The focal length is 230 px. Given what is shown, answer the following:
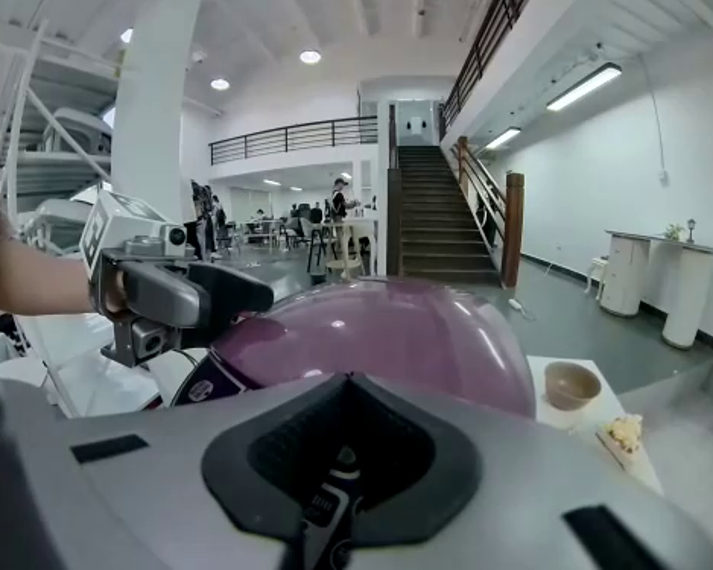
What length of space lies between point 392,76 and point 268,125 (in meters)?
4.219

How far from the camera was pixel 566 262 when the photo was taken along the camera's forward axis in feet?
9.040

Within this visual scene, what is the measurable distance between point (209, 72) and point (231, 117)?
1.720m

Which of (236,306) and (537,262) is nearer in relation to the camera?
(236,306)

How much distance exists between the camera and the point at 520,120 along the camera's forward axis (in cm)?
298.8

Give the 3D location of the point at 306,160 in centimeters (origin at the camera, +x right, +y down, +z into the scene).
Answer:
(-150.2, -370.7, 616.0)

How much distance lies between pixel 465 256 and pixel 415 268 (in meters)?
0.710

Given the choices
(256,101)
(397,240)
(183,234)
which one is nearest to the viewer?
(183,234)

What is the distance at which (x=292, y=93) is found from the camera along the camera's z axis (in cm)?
562.2

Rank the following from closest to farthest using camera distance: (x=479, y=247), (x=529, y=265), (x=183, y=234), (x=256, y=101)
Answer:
(x=183, y=234)
(x=479, y=247)
(x=529, y=265)
(x=256, y=101)

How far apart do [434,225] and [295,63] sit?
6.955m

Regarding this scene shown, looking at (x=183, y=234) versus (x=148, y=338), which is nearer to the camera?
(x=148, y=338)

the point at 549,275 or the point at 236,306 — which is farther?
the point at 549,275

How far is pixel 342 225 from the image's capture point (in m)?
2.445

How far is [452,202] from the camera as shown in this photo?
363.7 centimetres

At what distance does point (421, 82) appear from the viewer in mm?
5246

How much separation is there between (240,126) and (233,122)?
0.391 metres

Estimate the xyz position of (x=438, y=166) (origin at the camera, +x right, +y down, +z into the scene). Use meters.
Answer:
(1.851, -2.617, 4.558)

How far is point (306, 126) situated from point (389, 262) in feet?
19.609

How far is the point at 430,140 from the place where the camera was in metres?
6.267

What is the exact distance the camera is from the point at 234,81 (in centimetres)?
542.8

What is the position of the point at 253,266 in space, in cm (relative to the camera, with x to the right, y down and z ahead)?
(-183.9, -30.5, 386.1)

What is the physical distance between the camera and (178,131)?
779 millimetres
